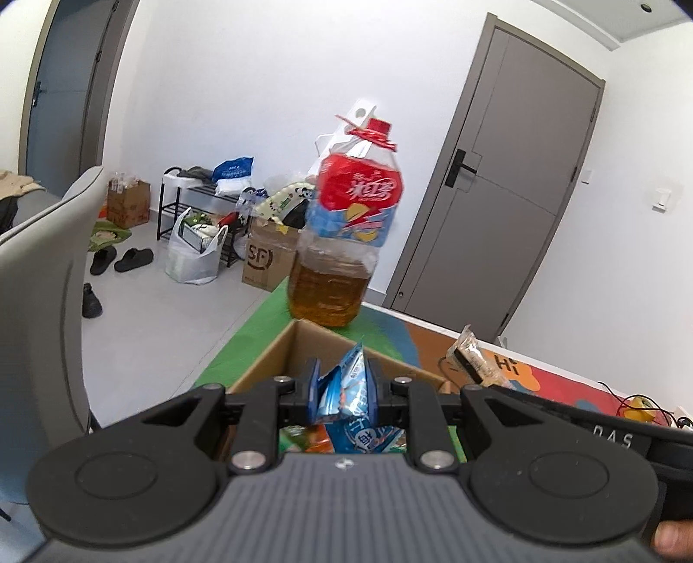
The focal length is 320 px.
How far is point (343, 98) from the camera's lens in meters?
1.610

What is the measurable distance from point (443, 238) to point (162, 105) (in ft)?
7.023

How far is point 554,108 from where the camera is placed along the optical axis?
138.2 cm

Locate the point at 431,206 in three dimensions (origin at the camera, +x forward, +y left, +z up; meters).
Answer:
(1.792, -0.515, 0.485)

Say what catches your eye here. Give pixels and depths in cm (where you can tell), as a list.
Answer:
- grey door (511, 182): 163.7 cm
- grey chair (39, 312)
- blue packet (347, 385): 12.7 cm
- white plastic bag (193, 255): 159.3 cm

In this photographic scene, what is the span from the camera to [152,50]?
1560 mm

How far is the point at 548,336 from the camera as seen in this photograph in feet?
4.833

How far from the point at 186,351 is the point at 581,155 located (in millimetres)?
2399

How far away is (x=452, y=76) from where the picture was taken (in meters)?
1.449

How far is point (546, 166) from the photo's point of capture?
5.075 ft

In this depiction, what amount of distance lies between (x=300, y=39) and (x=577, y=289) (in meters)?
2.078

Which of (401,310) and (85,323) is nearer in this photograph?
(85,323)

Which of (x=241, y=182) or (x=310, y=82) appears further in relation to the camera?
(x=241, y=182)

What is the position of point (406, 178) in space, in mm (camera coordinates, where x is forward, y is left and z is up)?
(1754, -360, 636)

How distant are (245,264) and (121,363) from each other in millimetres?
916

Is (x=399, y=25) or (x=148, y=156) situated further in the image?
(x=148, y=156)

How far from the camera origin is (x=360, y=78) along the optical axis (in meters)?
1.541

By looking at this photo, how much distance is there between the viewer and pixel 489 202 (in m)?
1.716
